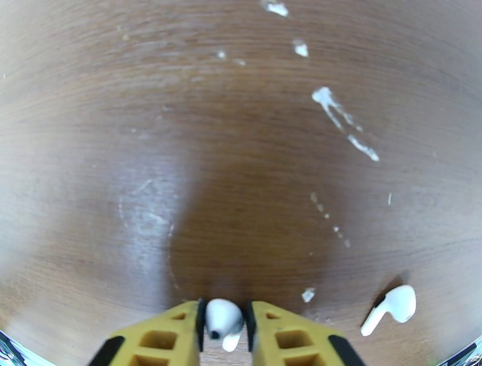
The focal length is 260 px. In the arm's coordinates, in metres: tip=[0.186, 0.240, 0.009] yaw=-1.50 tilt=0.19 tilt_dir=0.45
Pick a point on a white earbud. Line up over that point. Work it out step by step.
White earbud: pixel (225, 321)
Spot straight below the gripper: (236, 310)
Error right in the picture ≈ -0.004 m
Error up in the picture ≈ 0.002 m
Picture right, in the arm's axes = (cos(yaw), sin(yaw)) = (cos(-1.50), sin(-1.50)) = (0.071, -0.997)
Picture up, in the arm's axes = (-sin(yaw), cos(yaw)) = (0.997, 0.071)
Move = error right × picture right + error up × picture up = -0.004 × (0.071, -0.997) + 0.002 × (0.997, 0.071) = (0.002, 0.004) m
New position = tip + move = (0.186, 0.240) + (0.002, 0.004) = (0.188, 0.244) m
Distance to move = √(0.002² + 0.004²) = 0.004 m
Lined up already (within 0.02 m)? 0.004 < 0.02, so yes
